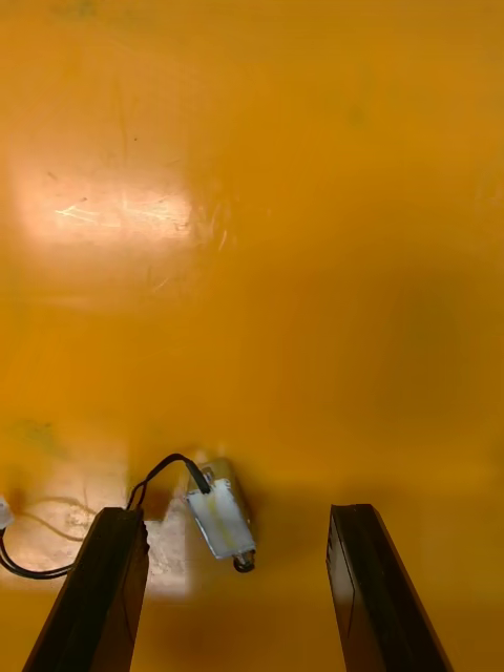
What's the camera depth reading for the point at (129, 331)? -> Estimated at 100 mm.
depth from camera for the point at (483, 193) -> Approximately 92 mm.
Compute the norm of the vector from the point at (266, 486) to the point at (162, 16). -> Close to 112 mm.
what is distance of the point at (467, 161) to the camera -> 91 mm, roughly.
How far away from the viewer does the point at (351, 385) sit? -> 101 mm or so.
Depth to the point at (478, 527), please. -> Approximately 107 mm.
